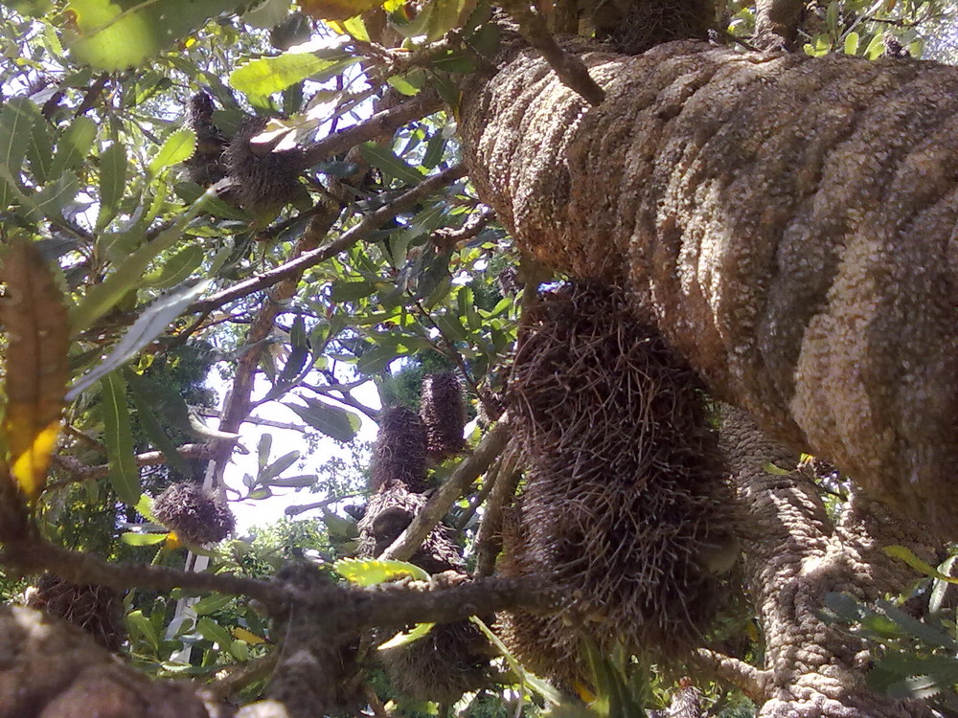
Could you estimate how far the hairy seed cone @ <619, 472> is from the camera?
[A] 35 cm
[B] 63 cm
A
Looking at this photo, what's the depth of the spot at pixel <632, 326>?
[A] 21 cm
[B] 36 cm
B
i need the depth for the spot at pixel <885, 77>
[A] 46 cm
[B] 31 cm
B
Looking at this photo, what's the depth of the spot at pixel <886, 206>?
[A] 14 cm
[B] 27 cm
B
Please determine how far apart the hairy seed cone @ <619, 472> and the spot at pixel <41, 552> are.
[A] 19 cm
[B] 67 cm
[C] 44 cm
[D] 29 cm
A
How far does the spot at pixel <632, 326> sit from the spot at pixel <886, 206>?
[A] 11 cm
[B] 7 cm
A
